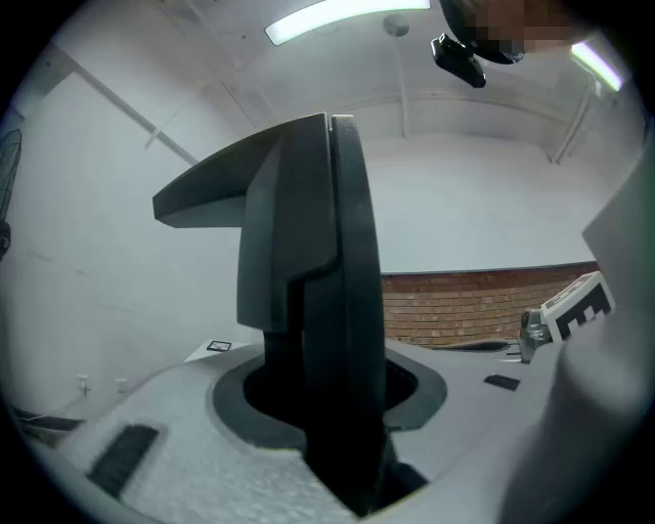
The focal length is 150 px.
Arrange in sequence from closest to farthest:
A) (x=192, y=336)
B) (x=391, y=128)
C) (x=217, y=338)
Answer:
1. (x=192, y=336)
2. (x=217, y=338)
3. (x=391, y=128)

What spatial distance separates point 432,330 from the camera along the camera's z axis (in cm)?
99.7

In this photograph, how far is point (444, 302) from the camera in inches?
40.17

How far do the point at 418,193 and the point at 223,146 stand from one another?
6.363ft

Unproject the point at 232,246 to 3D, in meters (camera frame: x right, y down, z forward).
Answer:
(-0.947, -0.138, 1.397)

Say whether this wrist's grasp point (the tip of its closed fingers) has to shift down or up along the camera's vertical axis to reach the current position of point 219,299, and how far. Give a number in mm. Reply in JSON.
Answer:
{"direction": "down", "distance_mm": 308}

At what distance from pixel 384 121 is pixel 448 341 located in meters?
2.324

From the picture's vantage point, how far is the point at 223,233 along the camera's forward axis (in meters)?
1.299

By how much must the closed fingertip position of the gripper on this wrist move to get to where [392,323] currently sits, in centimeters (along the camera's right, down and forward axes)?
(51.0, 46.0, 101.8)

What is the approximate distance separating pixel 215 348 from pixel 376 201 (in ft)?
5.832

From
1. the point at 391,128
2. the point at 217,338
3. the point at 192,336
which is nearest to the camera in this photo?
the point at 192,336

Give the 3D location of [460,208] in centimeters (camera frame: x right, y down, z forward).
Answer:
(114.5, -44.8, 105.5)

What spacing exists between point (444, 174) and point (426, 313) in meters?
1.329

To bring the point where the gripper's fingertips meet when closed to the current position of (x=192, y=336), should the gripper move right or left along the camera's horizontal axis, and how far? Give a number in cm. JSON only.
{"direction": "left", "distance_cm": 108.6}

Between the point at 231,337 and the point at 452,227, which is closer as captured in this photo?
the point at 452,227

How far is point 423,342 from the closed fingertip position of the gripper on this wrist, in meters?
1.287

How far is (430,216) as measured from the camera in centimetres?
113.9

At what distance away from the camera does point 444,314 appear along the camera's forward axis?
99.3 cm

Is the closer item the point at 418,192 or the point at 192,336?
the point at 192,336

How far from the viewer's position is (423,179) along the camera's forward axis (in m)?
1.257

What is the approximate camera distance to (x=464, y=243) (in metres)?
0.974

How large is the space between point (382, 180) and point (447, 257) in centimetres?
96.4

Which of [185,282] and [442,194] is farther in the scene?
[442,194]

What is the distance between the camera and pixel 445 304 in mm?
1013

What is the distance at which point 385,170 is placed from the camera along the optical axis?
144.5 cm

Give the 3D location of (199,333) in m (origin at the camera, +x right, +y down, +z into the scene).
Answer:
(-1.058, 0.604, 0.980)

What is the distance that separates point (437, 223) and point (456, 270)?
41.5 cm
